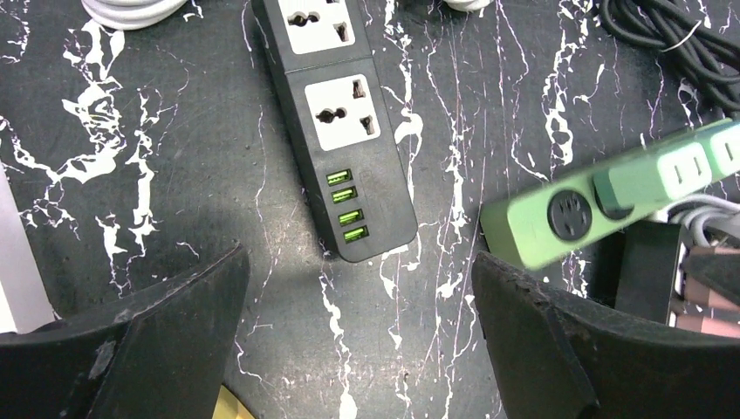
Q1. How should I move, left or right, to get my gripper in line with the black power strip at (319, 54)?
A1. Left, no doubt.

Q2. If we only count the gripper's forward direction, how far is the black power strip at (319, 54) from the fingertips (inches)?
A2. 4.0 in.

